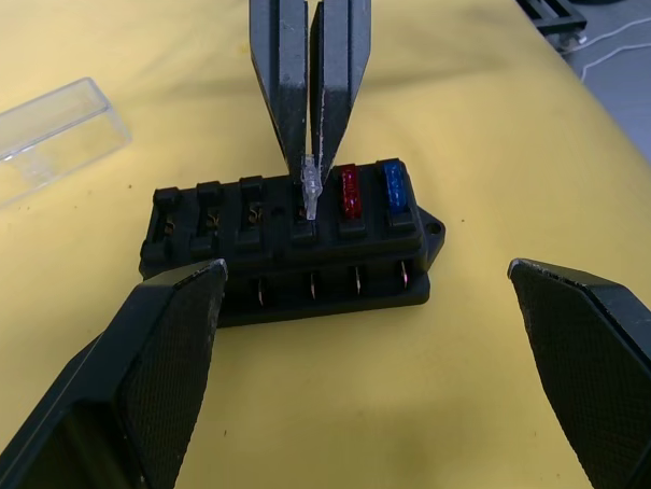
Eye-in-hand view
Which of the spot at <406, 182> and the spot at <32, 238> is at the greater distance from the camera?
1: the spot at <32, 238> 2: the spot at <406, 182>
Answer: 1: the spot at <32, 238>
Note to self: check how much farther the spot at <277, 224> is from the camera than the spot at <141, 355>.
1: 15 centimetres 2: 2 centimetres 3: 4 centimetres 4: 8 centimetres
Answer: 4: 8 centimetres
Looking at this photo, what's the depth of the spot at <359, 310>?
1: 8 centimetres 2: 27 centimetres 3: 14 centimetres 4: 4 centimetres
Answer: 3: 14 centimetres
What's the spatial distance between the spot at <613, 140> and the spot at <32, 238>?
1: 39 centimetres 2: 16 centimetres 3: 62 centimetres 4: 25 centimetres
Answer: 4: 25 centimetres
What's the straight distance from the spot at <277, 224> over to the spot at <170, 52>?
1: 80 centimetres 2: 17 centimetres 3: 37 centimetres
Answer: 2: 17 centimetres
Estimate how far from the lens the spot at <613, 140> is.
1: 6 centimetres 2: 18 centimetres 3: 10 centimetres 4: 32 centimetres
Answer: 2: 18 centimetres
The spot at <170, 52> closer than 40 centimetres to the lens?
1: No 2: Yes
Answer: 2: Yes
